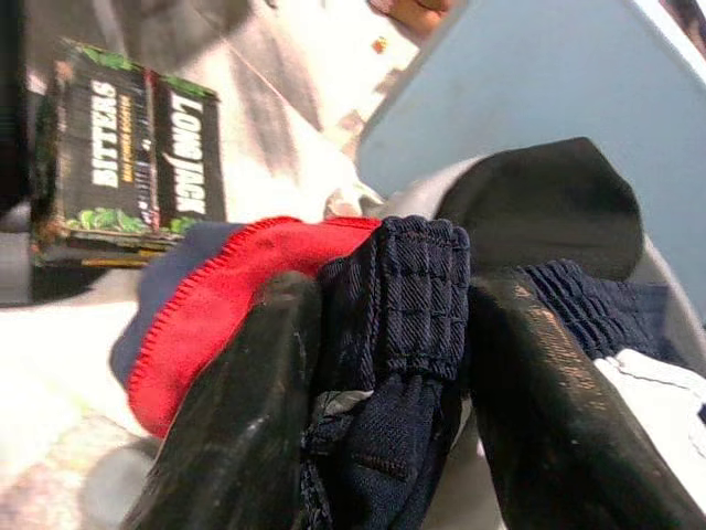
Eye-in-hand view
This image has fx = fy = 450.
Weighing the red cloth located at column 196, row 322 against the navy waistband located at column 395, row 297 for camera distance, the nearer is the navy waistband.
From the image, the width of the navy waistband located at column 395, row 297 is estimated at 2.8 cm.
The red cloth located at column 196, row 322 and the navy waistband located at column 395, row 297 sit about 5.6 cm from each other.
